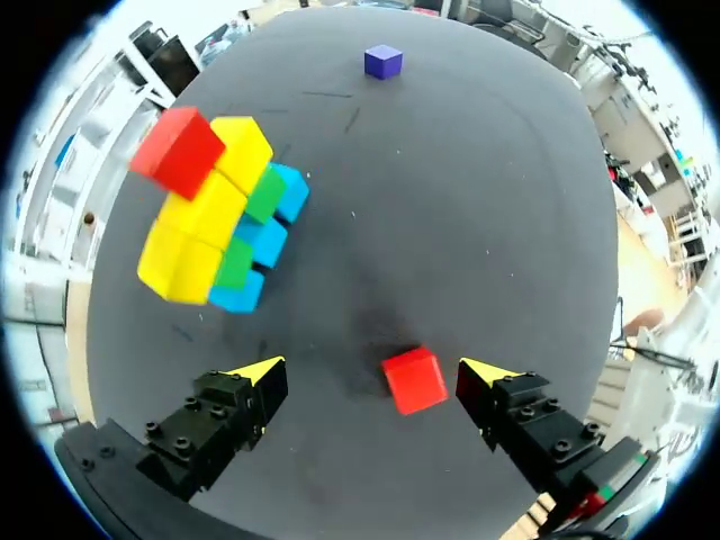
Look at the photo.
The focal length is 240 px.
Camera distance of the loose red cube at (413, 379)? 12.3cm
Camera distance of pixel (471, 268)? 16.4cm
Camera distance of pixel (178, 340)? 15.5cm
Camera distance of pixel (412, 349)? 15.5cm
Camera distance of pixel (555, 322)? 15.7cm
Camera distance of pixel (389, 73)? 18.8cm
